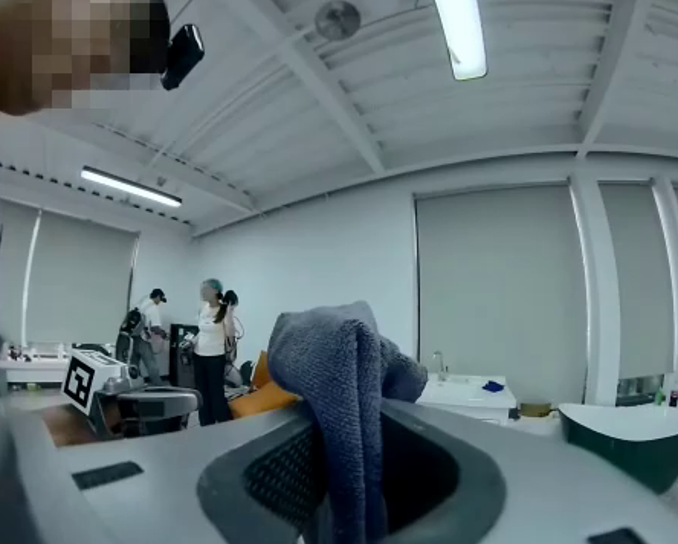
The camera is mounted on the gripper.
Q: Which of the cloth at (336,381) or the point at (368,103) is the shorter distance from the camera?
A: cloth at (336,381)
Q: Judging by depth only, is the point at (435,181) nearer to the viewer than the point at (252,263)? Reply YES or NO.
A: YES
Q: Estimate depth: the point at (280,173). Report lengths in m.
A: 2.34
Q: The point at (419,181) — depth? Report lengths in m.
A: 2.12
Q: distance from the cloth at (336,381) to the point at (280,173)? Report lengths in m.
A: 2.58
